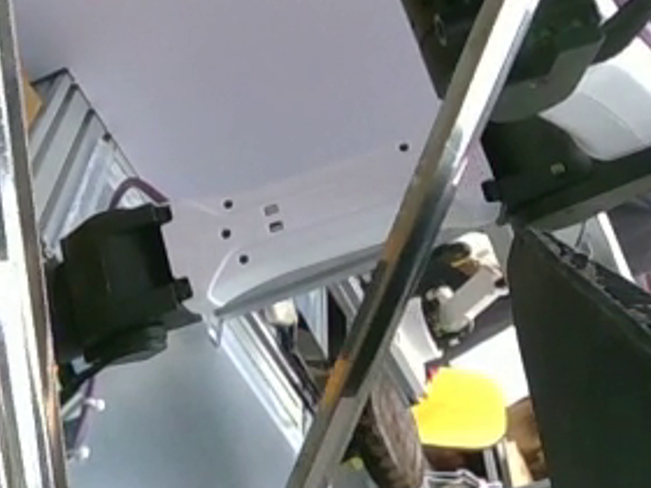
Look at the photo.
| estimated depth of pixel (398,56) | 83.7 centimetres. |
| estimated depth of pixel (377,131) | 88.8 centimetres. |
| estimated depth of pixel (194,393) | 87.0 centimetres. |
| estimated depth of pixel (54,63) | 82.0 centimetres. |
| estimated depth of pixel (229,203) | 54.4 centimetres. |
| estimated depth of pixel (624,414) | 10.4 centimetres. |
